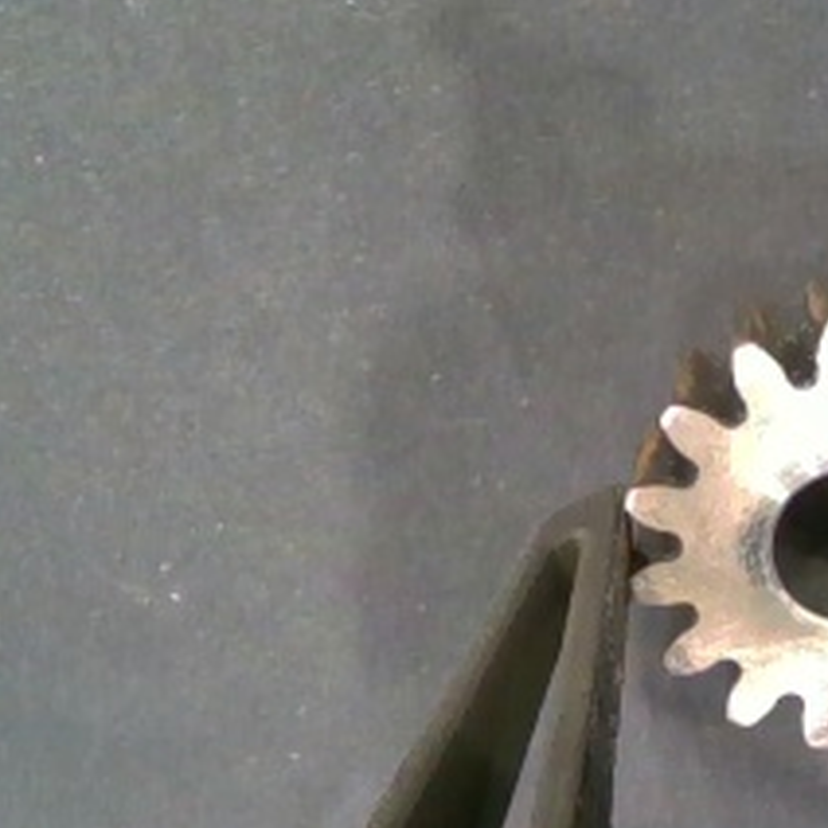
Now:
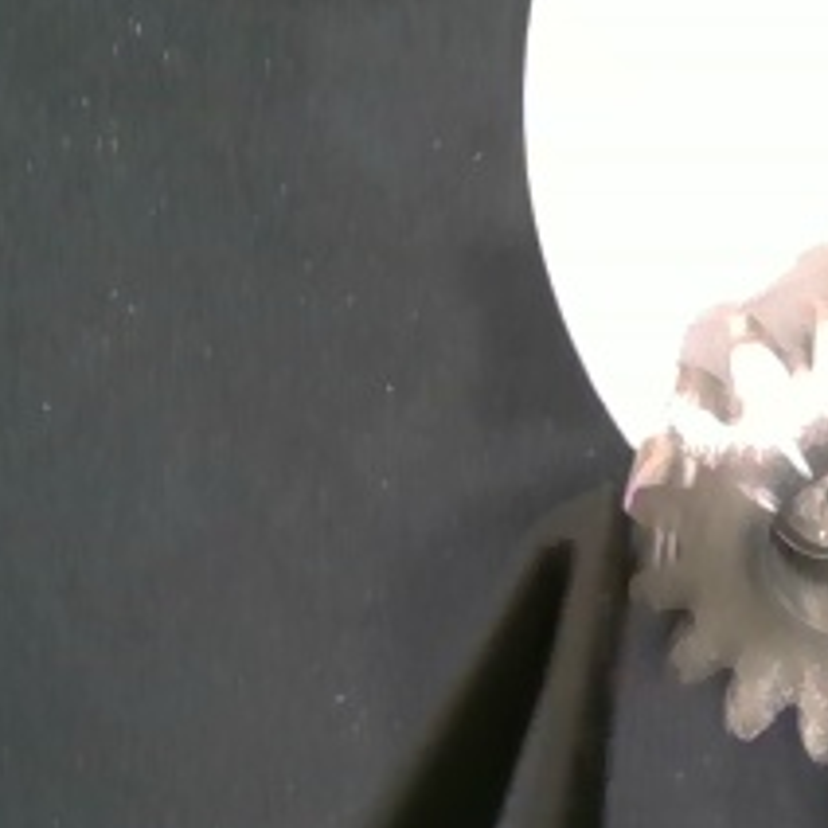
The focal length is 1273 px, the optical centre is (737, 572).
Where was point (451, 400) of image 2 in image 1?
out of view
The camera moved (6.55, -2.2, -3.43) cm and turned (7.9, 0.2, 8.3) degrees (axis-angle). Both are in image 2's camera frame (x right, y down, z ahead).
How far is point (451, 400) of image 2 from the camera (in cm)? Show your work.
In image 1: out of view, so can't triangulate
Estimated depth ≈ 16.5 cm
